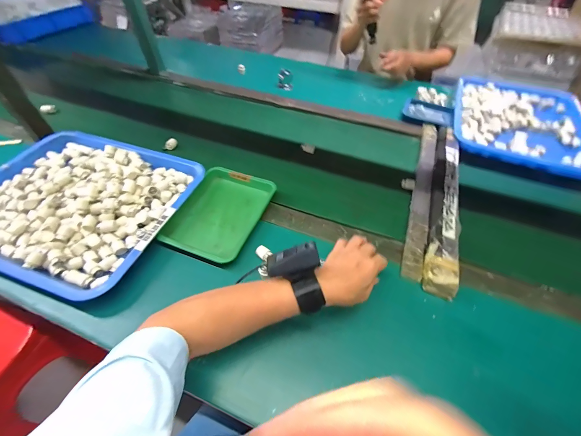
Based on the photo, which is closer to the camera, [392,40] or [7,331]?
[7,331]

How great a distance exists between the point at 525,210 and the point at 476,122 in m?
0.329

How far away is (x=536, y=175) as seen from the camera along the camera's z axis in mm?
788

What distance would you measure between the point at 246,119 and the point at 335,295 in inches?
25.52

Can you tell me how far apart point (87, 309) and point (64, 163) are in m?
0.408

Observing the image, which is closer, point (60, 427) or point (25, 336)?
point (60, 427)

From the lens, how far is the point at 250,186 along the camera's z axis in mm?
584

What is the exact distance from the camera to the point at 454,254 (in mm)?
474

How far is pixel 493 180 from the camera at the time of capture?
877mm

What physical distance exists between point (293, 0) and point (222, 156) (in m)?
1.951

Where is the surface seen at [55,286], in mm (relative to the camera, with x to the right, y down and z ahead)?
(-379, 110, 427)

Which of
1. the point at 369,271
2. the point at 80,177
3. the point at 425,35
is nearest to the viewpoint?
the point at 369,271

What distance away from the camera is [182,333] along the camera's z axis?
0.986 feet

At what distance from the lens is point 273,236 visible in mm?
519

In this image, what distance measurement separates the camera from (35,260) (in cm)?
44.8

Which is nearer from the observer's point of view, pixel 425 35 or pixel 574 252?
pixel 574 252

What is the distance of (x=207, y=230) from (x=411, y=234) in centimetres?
39.3

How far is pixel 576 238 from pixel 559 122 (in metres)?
0.339

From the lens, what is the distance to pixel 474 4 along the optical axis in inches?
35.06

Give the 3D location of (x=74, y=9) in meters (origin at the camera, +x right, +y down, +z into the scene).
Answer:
(-0.999, -0.966, 1.228)

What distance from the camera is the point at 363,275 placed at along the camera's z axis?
0.367m

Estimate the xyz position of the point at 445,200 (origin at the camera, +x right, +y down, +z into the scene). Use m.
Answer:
(0.321, -0.036, 0.550)

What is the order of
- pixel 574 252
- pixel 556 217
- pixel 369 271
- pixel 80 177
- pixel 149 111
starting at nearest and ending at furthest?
pixel 369 271, pixel 80 177, pixel 574 252, pixel 556 217, pixel 149 111
